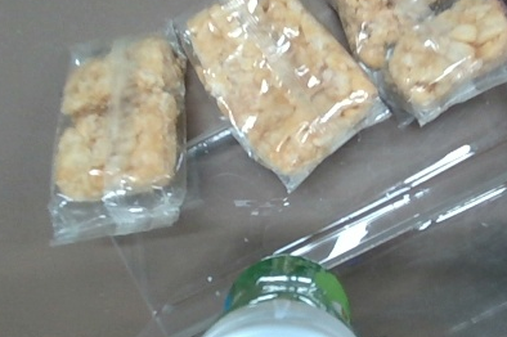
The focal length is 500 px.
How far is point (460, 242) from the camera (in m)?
0.295
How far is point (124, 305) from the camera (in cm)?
30.0
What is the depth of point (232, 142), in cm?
29.0
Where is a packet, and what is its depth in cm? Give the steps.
Position in the image: (119, 174)
Edges: (55, 139), (184, 139)
Span in the image = 184 - 55 = 129 px
Actual span: about 6.6 cm
Depth = focal length * actual span / span in the image = 500 * 6.6 / 129 = 25.6 cm
